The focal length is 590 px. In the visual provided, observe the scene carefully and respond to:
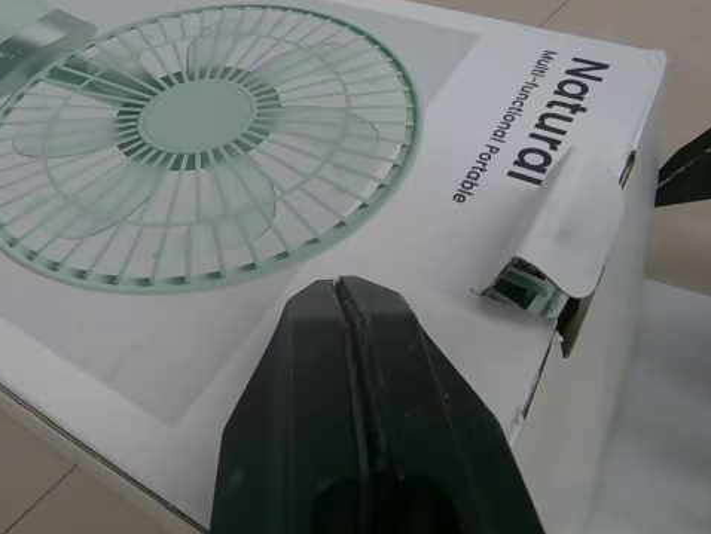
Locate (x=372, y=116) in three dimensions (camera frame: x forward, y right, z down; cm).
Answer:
(14.0, 0.4, -3.5)

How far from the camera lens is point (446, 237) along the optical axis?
0.12 metres

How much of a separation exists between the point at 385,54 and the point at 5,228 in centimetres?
10.2

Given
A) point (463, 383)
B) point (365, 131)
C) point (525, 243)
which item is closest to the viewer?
point (463, 383)

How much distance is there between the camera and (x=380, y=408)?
0.07 m

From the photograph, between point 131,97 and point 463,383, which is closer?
point 463,383

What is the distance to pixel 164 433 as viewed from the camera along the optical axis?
9.1 cm

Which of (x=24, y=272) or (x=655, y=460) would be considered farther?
(x=655, y=460)

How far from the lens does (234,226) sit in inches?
4.69

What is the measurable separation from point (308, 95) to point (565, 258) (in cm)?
7.6

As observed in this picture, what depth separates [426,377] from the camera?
0.07 m

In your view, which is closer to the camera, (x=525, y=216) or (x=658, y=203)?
(x=525, y=216)

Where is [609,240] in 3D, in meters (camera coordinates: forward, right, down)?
(0.112, 0.046, -0.005)

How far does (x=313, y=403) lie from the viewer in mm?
66

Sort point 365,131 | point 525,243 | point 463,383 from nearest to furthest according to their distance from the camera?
point 463,383
point 525,243
point 365,131

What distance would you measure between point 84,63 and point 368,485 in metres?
0.15

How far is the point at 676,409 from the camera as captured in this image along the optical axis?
18.1 centimetres

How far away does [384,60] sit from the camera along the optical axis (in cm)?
15.4

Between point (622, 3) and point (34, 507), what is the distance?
356mm

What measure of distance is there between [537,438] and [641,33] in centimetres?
27.8

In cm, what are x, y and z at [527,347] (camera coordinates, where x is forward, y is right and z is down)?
(10.0, 2.8, 1.3)

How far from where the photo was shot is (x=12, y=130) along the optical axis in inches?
5.53
